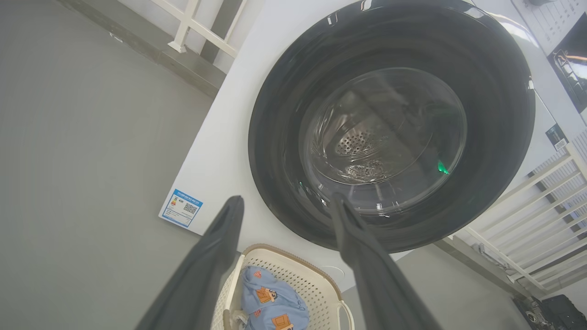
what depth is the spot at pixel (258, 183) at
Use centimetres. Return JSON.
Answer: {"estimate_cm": 41}
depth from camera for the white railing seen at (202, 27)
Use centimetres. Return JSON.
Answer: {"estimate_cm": 95}
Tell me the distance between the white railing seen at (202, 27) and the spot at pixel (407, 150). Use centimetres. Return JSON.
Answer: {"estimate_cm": 96}
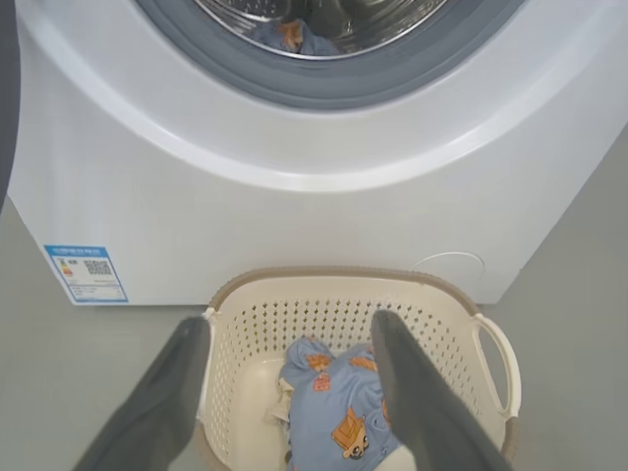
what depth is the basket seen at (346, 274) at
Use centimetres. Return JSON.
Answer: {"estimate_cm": 45}
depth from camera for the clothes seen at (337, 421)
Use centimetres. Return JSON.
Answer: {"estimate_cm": 41}
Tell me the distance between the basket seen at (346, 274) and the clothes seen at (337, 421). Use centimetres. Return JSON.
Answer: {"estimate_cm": 15}
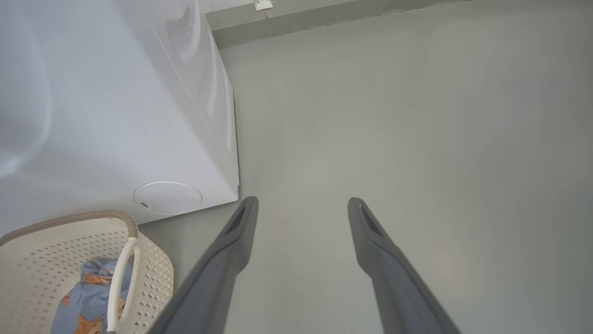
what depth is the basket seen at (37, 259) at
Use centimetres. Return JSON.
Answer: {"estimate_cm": 35}
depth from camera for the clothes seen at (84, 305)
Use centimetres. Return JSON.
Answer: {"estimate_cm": 31}
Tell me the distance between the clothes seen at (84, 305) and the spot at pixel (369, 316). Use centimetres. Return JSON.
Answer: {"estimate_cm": 40}
